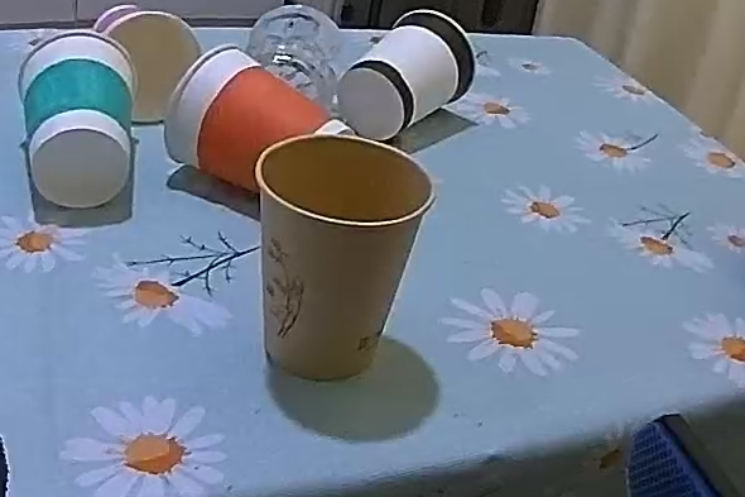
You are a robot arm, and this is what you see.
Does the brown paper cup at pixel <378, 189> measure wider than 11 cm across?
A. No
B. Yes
A
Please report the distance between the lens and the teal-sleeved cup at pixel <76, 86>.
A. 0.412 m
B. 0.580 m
A
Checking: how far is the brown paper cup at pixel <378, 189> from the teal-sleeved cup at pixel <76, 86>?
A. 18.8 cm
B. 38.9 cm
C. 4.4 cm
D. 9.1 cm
A
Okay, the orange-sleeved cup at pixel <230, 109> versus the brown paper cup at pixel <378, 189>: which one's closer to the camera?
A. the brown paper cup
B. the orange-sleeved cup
A
